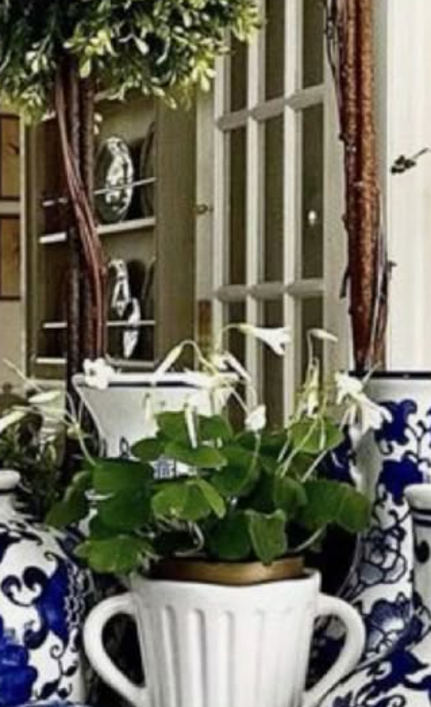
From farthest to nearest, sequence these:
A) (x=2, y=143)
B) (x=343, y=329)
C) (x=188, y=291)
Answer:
(x=2, y=143) > (x=188, y=291) > (x=343, y=329)

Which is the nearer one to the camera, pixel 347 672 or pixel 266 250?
pixel 347 672

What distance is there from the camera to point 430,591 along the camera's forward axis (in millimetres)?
714

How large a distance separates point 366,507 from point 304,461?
4 centimetres

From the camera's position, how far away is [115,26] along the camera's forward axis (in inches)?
37.0

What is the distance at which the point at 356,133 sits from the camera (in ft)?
2.98

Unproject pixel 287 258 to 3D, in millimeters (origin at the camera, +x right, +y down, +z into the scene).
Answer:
(135, -179, 3183)

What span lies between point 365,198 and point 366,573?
7.7 inches

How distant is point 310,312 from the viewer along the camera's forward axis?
3111 mm

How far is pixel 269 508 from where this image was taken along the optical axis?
0.79 metres

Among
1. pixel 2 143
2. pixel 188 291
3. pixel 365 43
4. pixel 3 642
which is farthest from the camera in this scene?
pixel 2 143

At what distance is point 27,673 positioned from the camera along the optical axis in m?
0.77

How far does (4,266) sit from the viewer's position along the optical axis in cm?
588

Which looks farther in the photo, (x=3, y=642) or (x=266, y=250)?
(x=266, y=250)

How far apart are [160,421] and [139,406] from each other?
6cm

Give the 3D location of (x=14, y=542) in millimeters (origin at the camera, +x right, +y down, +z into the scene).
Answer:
(-94, 88, 786)

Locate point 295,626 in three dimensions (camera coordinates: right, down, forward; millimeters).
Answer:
(37, 125, 780)

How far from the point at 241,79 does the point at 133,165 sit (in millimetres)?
1088

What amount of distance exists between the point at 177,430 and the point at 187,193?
11.3 feet

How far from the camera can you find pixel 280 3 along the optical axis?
3.20 m

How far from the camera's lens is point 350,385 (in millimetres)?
805

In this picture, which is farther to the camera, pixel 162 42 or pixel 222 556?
pixel 162 42

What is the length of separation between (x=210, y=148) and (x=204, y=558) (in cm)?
283
